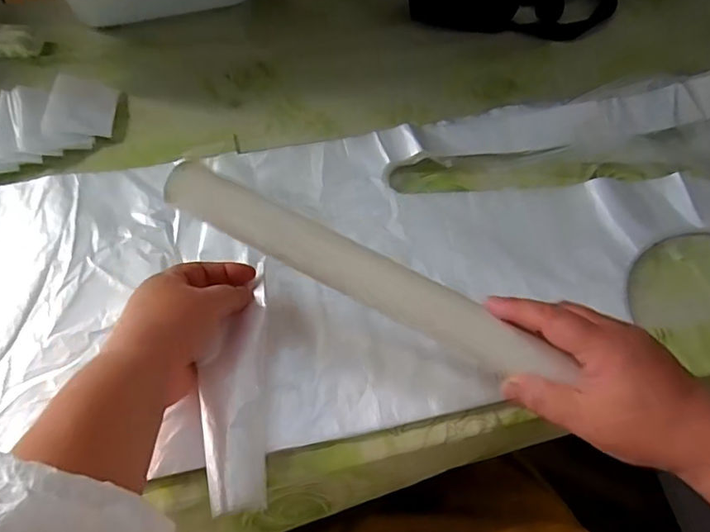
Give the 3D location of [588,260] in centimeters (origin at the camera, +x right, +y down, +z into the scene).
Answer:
(21.6, -0.5, 47.8)

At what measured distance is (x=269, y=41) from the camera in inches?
26.51

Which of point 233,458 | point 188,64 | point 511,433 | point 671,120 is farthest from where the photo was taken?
point 188,64

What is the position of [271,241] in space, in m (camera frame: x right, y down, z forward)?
(-0.061, -0.018, 0.382)

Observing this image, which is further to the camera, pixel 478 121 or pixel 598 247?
pixel 478 121

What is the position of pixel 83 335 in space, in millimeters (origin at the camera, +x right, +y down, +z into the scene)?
(-227, 58, 435)

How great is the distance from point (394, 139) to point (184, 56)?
12.07 inches

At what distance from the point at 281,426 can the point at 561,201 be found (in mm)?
346

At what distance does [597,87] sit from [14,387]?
0.646 meters

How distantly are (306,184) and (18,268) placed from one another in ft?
0.891

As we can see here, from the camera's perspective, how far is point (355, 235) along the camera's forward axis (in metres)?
0.499

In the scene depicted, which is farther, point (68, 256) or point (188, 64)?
point (188, 64)

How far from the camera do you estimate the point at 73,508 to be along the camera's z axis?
263 mm

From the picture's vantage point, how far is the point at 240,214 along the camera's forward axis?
1.255 feet

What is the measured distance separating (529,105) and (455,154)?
4.49 inches

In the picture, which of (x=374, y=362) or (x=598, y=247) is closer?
(x=374, y=362)

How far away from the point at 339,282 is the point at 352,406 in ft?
0.331

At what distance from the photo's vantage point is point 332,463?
0.387 meters

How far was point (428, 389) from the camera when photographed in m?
0.413

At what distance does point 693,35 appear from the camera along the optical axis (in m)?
0.665

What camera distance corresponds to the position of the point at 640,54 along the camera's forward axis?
2.158 feet

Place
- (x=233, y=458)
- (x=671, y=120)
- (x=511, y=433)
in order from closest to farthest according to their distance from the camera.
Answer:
(x=233, y=458), (x=511, y=433), (x=671, y=120)

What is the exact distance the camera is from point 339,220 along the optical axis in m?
0.509
